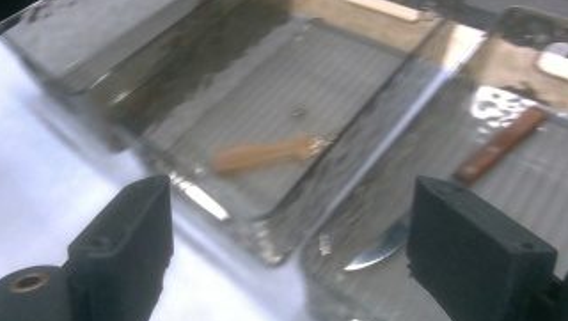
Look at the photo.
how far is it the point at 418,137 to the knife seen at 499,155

0.083 metres

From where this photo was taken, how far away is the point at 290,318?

0.249 metres

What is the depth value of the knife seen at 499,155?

0.308 metres

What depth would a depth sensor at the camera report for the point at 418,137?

0.272 metres

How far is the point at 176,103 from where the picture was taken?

0.337 metres

